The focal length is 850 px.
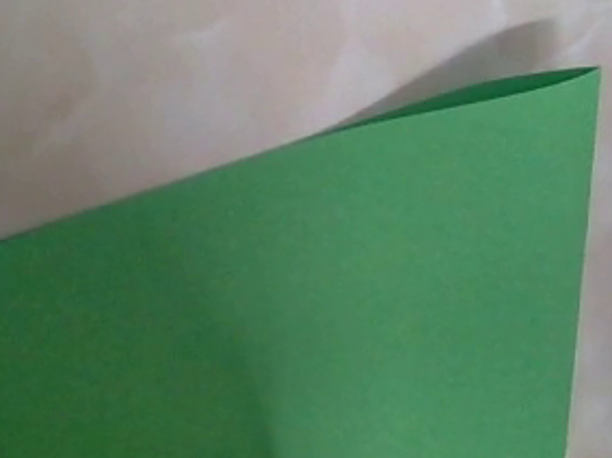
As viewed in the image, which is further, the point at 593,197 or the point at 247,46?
the point at 593,197

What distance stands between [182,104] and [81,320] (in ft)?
0.07

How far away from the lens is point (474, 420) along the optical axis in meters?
0.12

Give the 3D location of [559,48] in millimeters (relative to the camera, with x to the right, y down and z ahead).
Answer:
(34, -24, 115)

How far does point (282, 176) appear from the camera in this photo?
82 millimetres

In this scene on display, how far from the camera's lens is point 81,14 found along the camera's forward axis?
0.06 m

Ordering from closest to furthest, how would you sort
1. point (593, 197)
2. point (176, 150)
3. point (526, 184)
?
point (176, 150) < point (526, 184) < point (593, 197)

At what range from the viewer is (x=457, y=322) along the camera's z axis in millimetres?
108

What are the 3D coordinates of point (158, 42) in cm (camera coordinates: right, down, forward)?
(-1.2, -1.6, 7.0)

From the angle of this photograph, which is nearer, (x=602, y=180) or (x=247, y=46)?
(x=247, y=46)

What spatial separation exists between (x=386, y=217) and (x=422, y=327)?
0.057ft

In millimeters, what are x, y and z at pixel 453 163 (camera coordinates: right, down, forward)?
(17, -8, 99)

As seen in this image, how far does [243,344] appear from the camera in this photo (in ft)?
0.28

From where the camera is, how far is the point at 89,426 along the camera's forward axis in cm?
7.4

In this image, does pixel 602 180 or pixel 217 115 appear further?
pixel 602 180

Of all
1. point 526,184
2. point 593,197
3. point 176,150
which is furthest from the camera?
point 593,197

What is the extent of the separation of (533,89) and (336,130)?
1.22 inches

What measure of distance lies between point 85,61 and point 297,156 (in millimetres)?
24

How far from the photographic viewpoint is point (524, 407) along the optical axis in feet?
0.41

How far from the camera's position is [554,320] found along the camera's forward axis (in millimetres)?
124

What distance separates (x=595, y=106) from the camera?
0.12 metres
